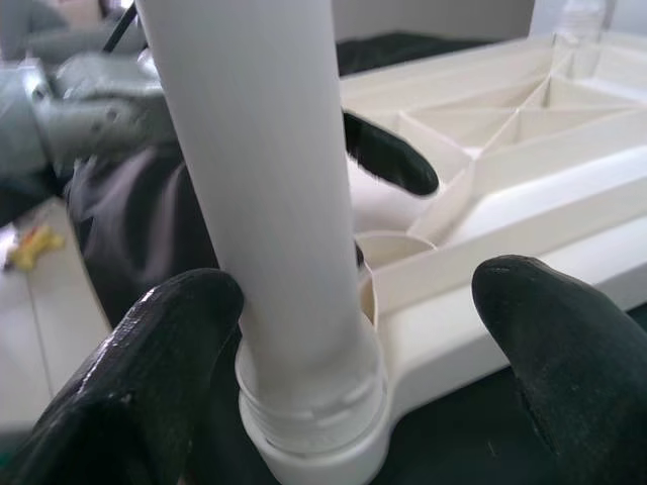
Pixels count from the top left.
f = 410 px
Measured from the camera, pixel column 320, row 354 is 113 millimetres away.
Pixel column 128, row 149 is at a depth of 214 millimetres.
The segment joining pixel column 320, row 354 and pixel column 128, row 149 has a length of 163 millimetres.
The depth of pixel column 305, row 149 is 86 millimetres.
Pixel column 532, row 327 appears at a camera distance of 77 millimetres.
